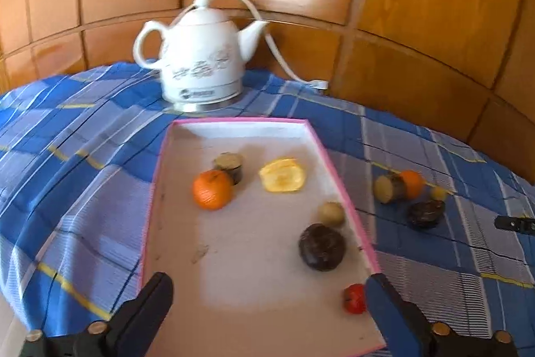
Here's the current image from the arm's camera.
Prompt: Which direction would be a mistaken instruction for sliding from the dark brown fruit @ column 321, row 245 over to the white electric kettle in this image, right or left?
Response: Right

Prompt: If the image is given a quarter turn counterclockwise, would the white electric kettle end up above or below the dark brown fruit @ column 321, row 245?
Response: Below

Prompt: If this picture were projected onto a translucent screen, which side would the blue checked cloth @ column 71, row 242 be on for someone watching from behind it: right or left?
Response: Right

Prompt: If a grayscale depth render shows close things white and distant things black, which would be whiter, the dark brown fruit @ column 321, row 245 or the white electric kettle?
Response: The dark brown fruit

Prompt: If this were one lens of a stereo pair, which would show the smaller disparity between left and right images: the dark brown fruit @ column 321, row 245 or the white electric kettle?
Response: The white electric kettle

